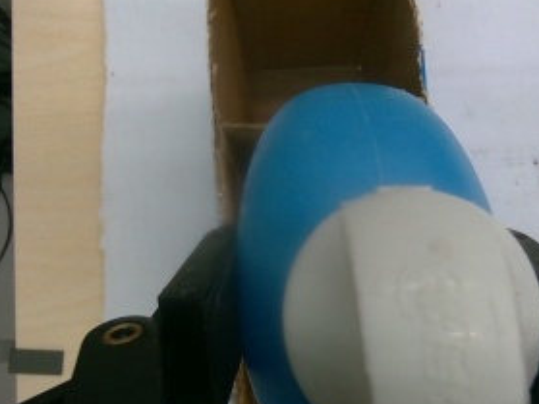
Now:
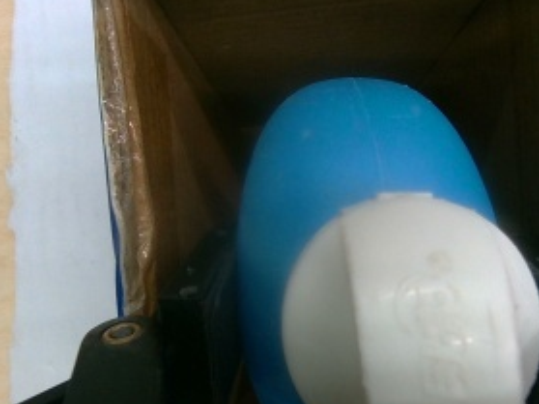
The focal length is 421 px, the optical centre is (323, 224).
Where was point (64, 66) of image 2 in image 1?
[137, 135]
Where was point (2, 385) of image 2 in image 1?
hidden
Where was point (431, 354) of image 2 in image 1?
moved
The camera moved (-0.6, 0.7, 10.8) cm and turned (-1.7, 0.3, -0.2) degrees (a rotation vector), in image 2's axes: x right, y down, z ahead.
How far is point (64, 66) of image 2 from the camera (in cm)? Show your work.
In image 1: (137, 135)
Lens distortion: small
Without the rotation = (137, 135) rotated by (1.7, -0.3, 0.2) degrees = (133, 121)
Shift in x = 133 - 64 = 69 px
Pixels from centre = 133 - 323 = -190 px
Depth = (focal length × move right - pixels from centre × move ahead) / shift = (421 × (-0.6) - (-190) × 10.8) / 69 = (-252.6 - (-2052)) / 69 = 1799.4 / 69 = 26.1 cm
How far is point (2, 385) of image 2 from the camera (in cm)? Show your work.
In image 1: hidden, so can't triangulate
Depth ≈ 25.4 cm
